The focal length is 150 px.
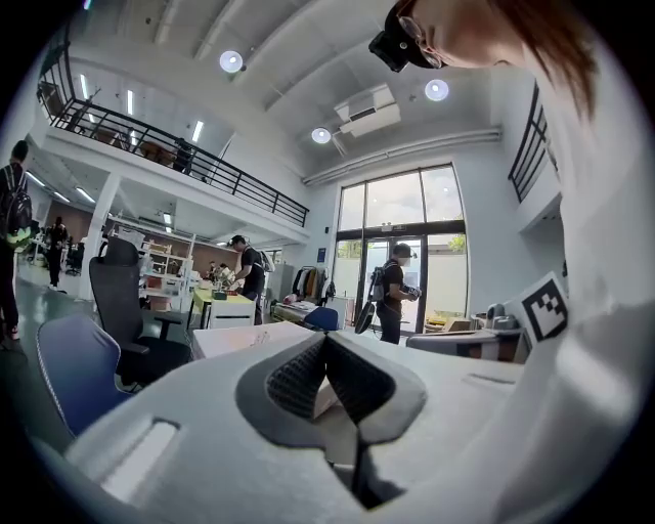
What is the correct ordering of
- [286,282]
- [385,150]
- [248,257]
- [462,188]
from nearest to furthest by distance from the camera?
[248,257]
[462,188]
[385,150]
[286,282]

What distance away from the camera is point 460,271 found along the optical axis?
2818 mm

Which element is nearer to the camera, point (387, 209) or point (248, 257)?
point (248, 257)

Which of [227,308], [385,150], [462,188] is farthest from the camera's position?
[385,150]

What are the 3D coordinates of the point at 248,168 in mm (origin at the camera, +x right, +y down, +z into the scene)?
(-2280, -2613, 3806)

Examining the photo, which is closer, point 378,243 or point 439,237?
point 439,237

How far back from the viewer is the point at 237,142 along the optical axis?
3.423 m

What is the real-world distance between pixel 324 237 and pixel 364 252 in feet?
4.557

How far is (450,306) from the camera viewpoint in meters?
2.798

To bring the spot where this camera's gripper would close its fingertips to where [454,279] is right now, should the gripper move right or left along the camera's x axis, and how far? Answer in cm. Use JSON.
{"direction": "right", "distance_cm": 283.3}

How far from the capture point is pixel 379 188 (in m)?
4.383

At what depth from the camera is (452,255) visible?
116.90 inches

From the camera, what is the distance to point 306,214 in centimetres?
558.0

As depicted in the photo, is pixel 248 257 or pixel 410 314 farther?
pixel 410 314

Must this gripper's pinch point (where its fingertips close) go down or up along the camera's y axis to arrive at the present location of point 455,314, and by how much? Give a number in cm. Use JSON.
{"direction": "down", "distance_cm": 117.3}

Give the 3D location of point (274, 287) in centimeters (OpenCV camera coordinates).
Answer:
(-181.1, 98.4, 513.2)

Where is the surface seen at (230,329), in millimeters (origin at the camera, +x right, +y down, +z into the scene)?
(-582, 426, 798)

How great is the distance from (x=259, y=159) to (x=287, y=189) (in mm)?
1341

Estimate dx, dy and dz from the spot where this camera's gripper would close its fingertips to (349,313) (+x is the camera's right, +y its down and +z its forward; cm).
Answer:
(56.5, 136.8, 371.7)

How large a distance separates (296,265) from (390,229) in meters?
3.306

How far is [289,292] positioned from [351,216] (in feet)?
10.843

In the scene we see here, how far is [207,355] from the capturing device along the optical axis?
1.532ft

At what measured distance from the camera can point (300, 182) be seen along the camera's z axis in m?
5.373

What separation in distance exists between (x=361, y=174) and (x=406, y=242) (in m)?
2.516

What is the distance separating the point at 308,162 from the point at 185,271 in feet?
17.785

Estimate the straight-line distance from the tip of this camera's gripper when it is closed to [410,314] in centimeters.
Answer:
391.3

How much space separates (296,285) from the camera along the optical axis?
4.464 metres
